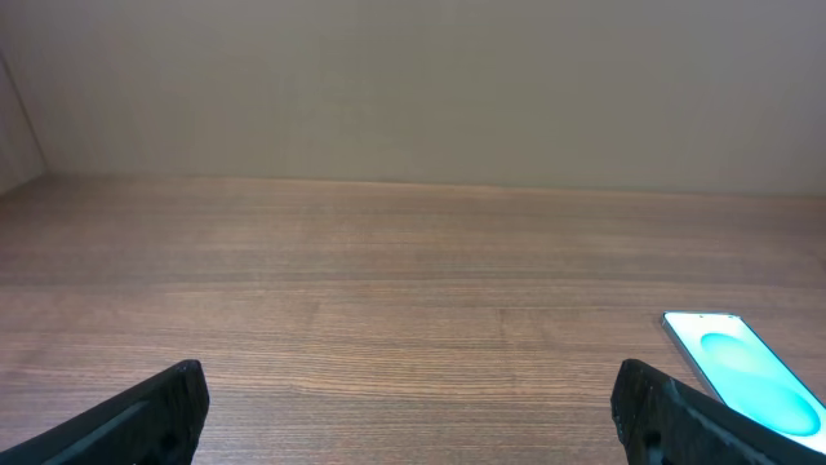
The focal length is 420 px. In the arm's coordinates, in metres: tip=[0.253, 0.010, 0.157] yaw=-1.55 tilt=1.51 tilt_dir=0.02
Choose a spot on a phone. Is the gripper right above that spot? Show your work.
Phone: at (741, 372)
Where the gripper would land: below the picture
Error right in the picture ≈ 0.258 m
Error up in the picture ≈ 0.158 m
Picture right, in the arm's axes = (cos(yaw), sin(yaw)) = (cos(-1.55), sin(-1.55)) = (0.021, -1.000)
Picture up, in the arm's axes = (-sin(yaw), cos(yaw)) = (1.000, 0.021)
Move = error right * picture right + error up * picture up = 0.258 * (0.021, -1.000) + 0.158 * (1.000, 0.021) = (0.163, -0.255) m
Target = tip + move = (0.253, 0.010) + (0.163, -0.255) = (0.416, -0.245) m
Length of the move = sqrt(0.163^2 + (-0.255)^2) = 0.303 m
Lined up (within 0.02 m)? 0.303 >= 0.02, so no
